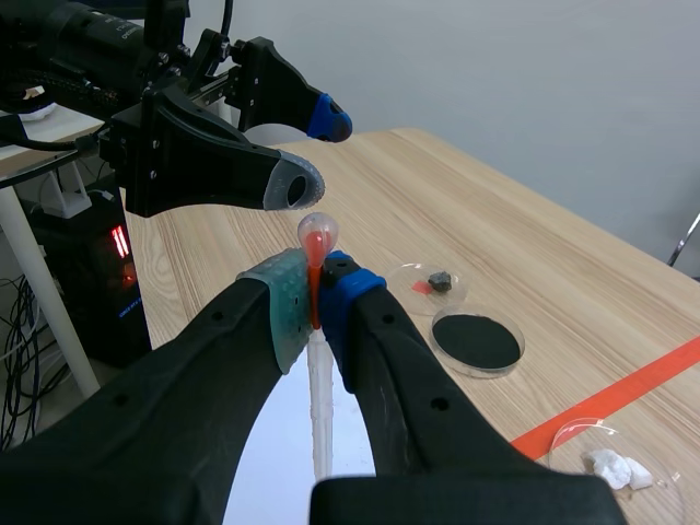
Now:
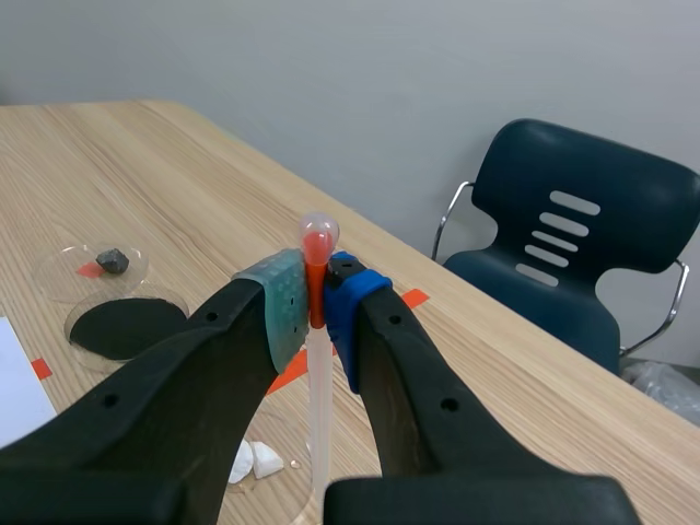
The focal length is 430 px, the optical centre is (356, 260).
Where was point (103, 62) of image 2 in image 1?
[346, 96]
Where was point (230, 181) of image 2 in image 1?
[496, 207]
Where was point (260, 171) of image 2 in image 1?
[519, 197]
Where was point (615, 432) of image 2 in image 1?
out of view
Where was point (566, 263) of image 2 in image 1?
out of view
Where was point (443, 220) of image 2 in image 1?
[681, 244]
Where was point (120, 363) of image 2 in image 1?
[476, 369]
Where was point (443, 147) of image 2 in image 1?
[681, 163]
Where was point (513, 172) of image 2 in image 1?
out of view
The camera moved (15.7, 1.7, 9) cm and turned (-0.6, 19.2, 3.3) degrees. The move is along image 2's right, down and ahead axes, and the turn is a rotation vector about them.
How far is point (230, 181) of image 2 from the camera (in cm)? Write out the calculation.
In image 1: (496, 207)
Lens distortion: small
With the camera's turn undone = (496, 207) rotated by (0.6, -19.2, -3.3) degrees = (344, 201)
Disparity in x = 344 - 230 = 114 px
Pixels from centre = 344 - 356 = -12 px
Depth = (focal length × move right - pixels from centre × move ahead) / disparity = (430 × 15.7 - (-12) × 9) / 114 = (6751 - (-108)) / 114 = 6859 / 114 = 60.2 cm
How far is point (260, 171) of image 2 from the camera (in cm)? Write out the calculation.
In image 1: (519, 197)
Lens distortion: small
With the camera's turn undone = (519, 197) rotated by (0.6, -19.2, -3.3) degrees = (364, 192)
Disparity in x = 364 - 260 = 104 px
Pixels from centre = 364 - 356 = 8 px
Depth = (focal length × move right - pixels from centre × move ahead) / disparity = (430 × 15.7 - 8 × 9) / 104 = (6751 - 72) / 104 = 6679 / 104 = 64.2 cm
